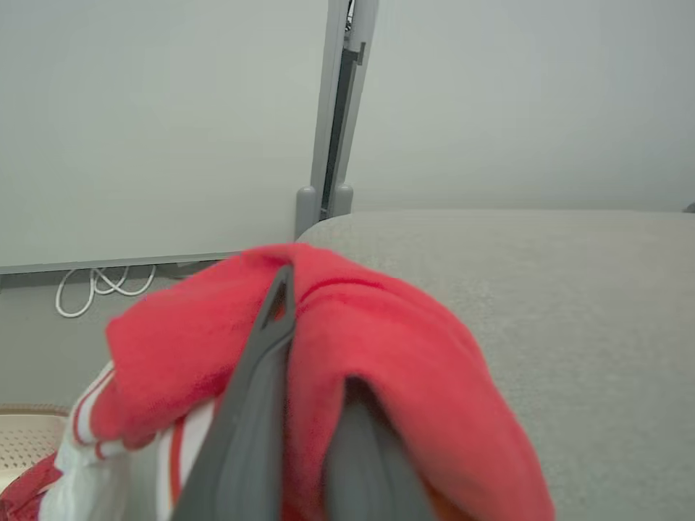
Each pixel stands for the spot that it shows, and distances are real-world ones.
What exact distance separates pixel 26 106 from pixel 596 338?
774 mm

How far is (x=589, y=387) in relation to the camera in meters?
0.286

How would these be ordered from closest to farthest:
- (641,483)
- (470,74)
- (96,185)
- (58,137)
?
(641,483), (58,137), (96,185), (470,74)

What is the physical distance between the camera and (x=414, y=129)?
27.18 inches

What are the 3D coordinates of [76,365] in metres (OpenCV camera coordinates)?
(-0.495, 0.193, 0.586)

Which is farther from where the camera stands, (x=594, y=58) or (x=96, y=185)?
(x=594, y=58)

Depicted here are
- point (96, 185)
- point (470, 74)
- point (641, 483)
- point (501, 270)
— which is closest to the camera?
point (641, 483)

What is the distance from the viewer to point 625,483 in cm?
23.7

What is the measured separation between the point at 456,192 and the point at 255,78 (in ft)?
1.628

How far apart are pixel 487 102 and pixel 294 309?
731mm

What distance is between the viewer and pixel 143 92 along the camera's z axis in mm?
509

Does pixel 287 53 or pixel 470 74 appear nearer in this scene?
pixel 287 53

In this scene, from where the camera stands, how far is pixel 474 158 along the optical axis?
770mm

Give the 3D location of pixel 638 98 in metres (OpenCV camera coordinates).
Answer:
(0.599, -0.336, 0.767)

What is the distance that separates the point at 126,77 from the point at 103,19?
77mm

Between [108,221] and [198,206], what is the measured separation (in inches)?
6.82

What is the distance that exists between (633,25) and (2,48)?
1.023 m

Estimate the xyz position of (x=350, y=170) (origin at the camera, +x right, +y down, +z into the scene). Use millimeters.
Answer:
(3, -182, 715)

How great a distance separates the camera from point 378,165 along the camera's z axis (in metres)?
0.725

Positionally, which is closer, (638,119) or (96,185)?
(96,185)

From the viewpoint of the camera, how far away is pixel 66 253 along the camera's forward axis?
64.6 centimetres

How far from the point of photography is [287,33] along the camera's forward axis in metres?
0.519

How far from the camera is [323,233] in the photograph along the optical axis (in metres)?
0.441
